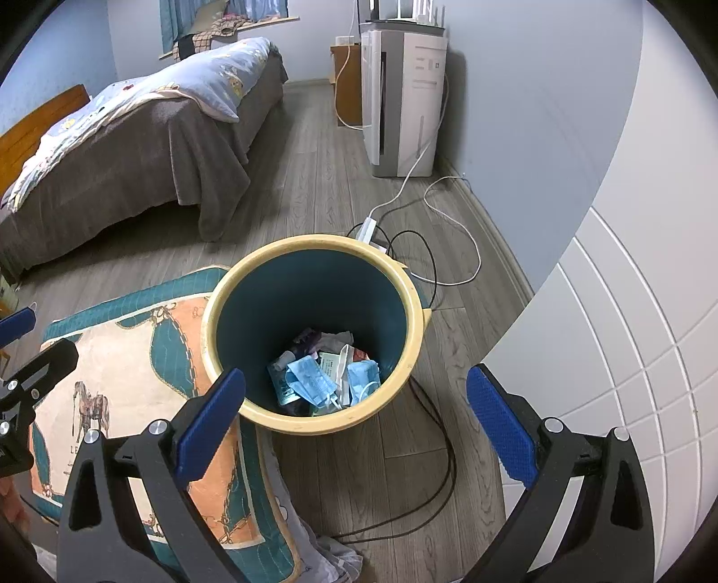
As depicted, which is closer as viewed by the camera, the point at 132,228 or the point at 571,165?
the point at 571,165

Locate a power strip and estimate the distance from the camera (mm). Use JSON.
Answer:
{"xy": [366, 231], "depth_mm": 678}

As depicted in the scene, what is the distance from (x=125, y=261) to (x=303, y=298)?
83.0 cm

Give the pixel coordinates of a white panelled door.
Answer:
[628, 358]

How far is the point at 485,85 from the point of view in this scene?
54.1 cm

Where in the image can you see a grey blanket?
[134, 134]

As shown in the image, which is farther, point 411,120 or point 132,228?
point 132,228

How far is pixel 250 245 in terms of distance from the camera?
0.758 metres

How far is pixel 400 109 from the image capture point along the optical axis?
756 mm

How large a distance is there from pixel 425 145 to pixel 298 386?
0.887m

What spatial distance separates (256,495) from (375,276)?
12.37 inches

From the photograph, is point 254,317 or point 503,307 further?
point 503,307

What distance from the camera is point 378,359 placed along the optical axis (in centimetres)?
48.3

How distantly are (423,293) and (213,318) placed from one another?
0.480 meters

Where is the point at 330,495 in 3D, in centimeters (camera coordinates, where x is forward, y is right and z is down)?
(38.6, -4.3, 35.0)

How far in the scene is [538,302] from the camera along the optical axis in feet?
1.042

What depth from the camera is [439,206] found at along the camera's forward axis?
85.4 cm

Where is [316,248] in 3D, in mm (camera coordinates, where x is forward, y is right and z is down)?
(377, -54, -62)

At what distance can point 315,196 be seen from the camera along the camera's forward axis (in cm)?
89.6

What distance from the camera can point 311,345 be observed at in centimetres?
47.1

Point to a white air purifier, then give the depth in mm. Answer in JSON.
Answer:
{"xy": [399, 98], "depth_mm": 724}
